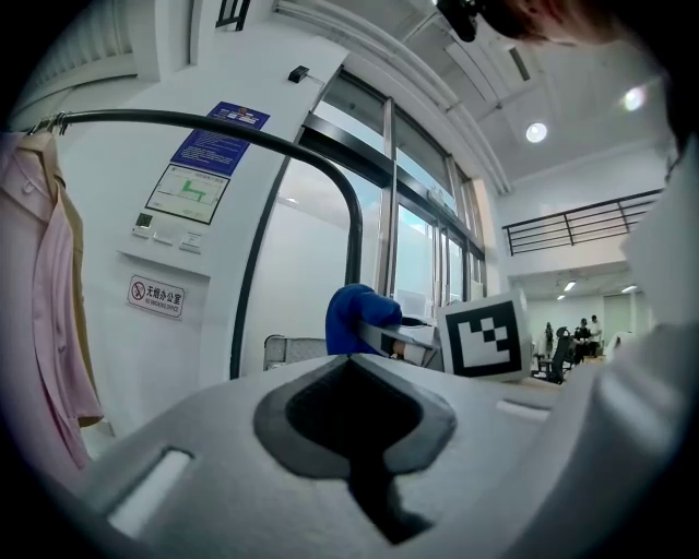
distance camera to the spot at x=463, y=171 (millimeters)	2917
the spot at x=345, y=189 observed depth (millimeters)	278
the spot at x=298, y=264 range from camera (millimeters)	971
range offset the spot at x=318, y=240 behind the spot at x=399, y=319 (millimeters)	869
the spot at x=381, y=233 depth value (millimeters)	1339
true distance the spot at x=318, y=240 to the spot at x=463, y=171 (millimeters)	3965
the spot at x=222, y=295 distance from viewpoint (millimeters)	496
